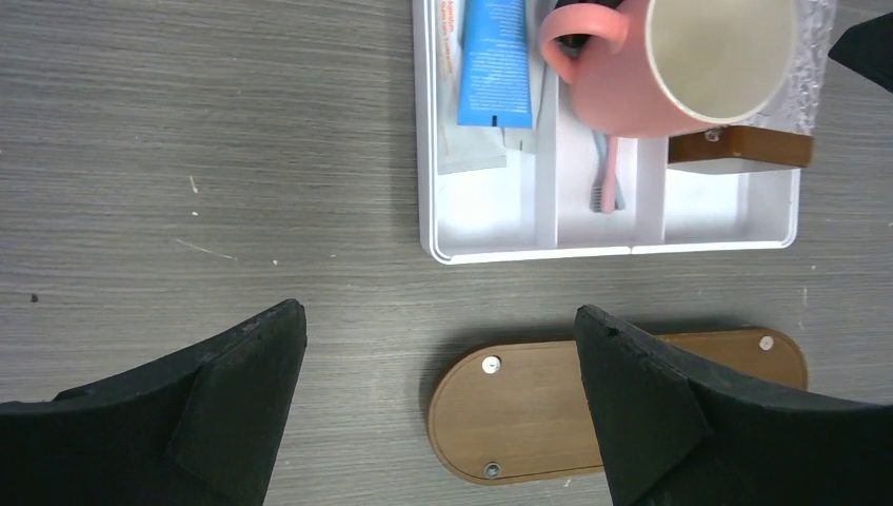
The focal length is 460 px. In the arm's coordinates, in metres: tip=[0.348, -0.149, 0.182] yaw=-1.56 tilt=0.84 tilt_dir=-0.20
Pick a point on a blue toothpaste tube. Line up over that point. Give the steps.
Blue toothpaste tube: pixel (494, 86)
Going straight down, the gripper lands at: (387, 268)
Gap right in the image ≈ 0.056 m
Gap up in the image ≈ 0.109 m
Image right, in the arm's axes = (cos(yaw), sin(yaw)) = (cos(-1.56), sin(-1.56)) = (0.011, -1.000)
Image up, in the arm's axes = (-sin(yaw), cos(yaw)) = (1.000, 0.011)
Move = gap right × image right + gap up × image up = 0.056 × (0.011, -1.000) + 0.109 × (1.000, 0.011) = (0.110, -0.055) m
Target = tip + move = (0.348, -0.149) + (0.110, -0.055) = (0.458, -0.204) m
Distance to move = √(0.110² + (-0.055)²) = 0.123 m
Lined up before moving (within 0.02 m)? 0.123 ≥ 0.02, so no
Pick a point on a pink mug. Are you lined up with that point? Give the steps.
Pink mug: pixel (680, 69)
Going straight down, the gripper lands at: (387, 268)
Gap right in the image ≈ 0.133 m
Gap up in the image ≈ 0.107 m
Image right, in the arm's axes = (cos(yaw), sin(yaw)) = (cos(-1.56), sin(-1.56)) = (0.011, -1.000)
Image up, in the arm's axes = (-sin(yaw), cos(yaw)) = (1.000, 0.011)
Move = gap right × image right + gap up × image up = 0.133 × (0.011, -1.000) + 0.107 × (1.000, 0.011) = (0.108, -0.132) m
Target = tip + move = (0.348, -0.149) + (0.108, -0.132) = (0.456, -0.281) m
Distance to move = √(0.108² + (-0.132)²) = 0.171 m
Lined up (within 0.02 m)? 0.171 ≥ 0.02, so no
